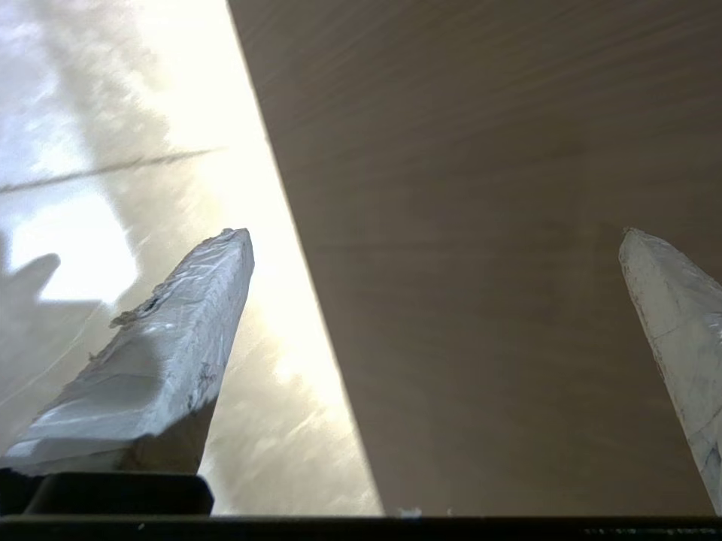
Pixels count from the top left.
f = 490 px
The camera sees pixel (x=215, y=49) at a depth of 452 millimetres.
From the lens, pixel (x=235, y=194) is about 460 millimetres away.
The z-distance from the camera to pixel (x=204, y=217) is 447 millimetres.
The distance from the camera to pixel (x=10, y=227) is 381 millimetres.
